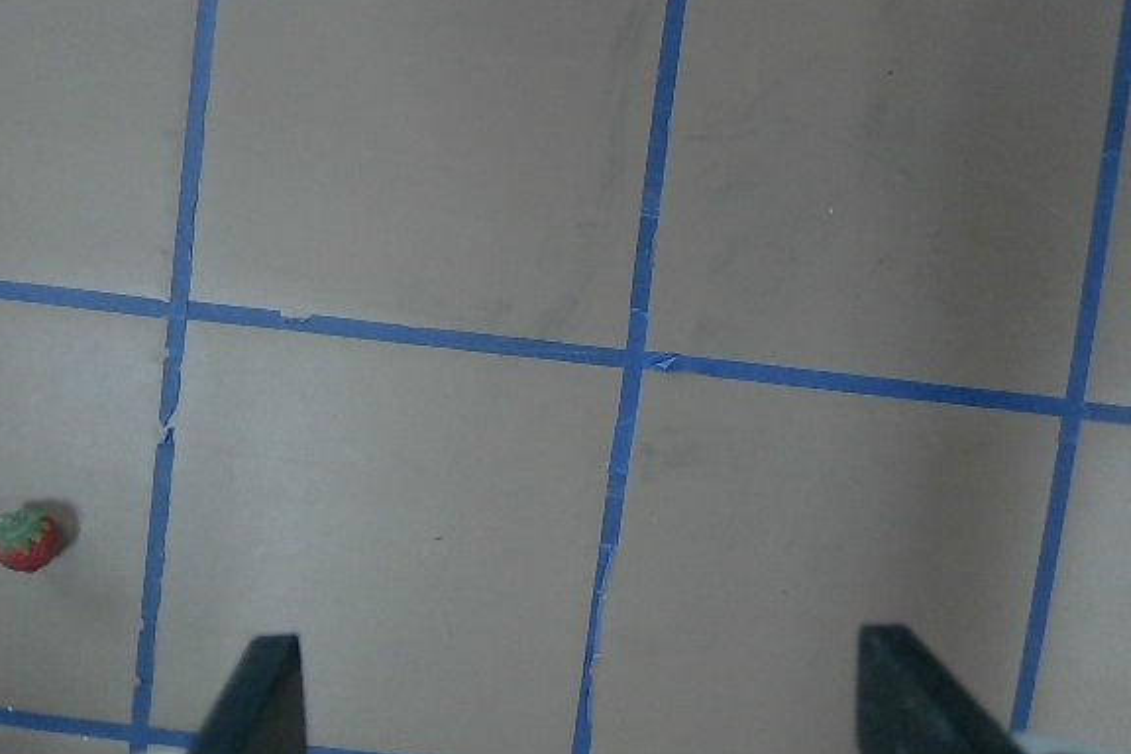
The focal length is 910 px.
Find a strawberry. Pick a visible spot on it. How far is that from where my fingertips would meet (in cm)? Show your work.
Where the fingertips would meet: pixel (574, 651), depth ≈ 16.0 cm
Strawberry: pixel (24, 537), depth ≈ 46.8 cm
Ahead = object depth - fingertip depth = 46.8 - 16.0 = 30.8 cm
Right of the fingertips ≈ -25.9 cm
Down from the fingertips ≈ 5.2 cm
Distance = √(ahead² + right² + down²) = √(30.8² + (-25.9)² + 5.2²) = 40.6 cm
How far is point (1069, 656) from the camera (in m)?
0.495
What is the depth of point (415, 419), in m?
0.487
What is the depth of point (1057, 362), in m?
0.483
